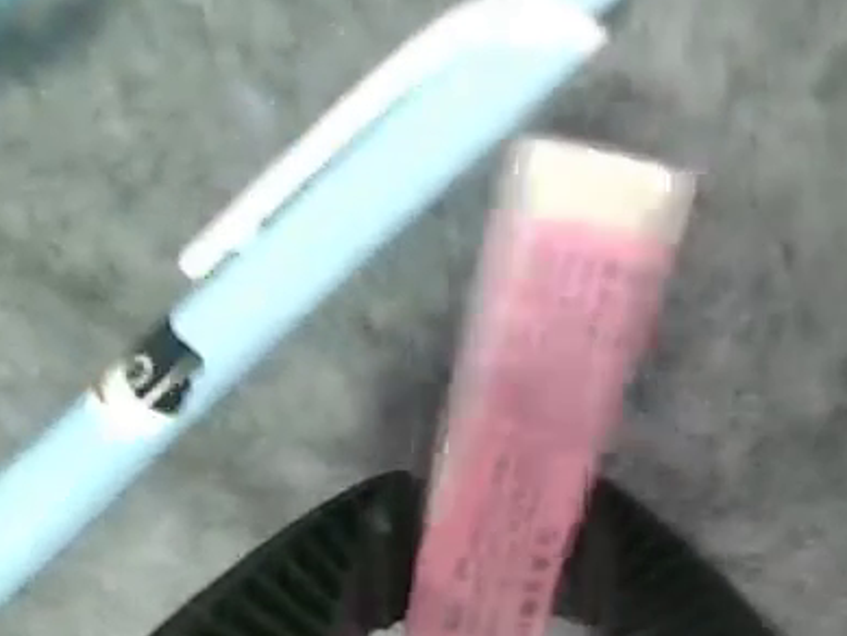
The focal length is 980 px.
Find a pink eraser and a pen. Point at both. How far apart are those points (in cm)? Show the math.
Pink eraser: pixel (549, 371), depth ≈ 10.2 cm
Pen: pixel (266, 316), depth ≈ 10.6 cm
Difference across the image ≈ 3.1 cm
Depth difference = 10.6 − 10.2 = 0.4 cm
Total distance = √(difference across the image² + depth difference²) = √(3.1² + 0.4²) = 3.1 cm
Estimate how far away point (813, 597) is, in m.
0.125
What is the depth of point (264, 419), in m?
0.118
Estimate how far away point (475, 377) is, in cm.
10.3
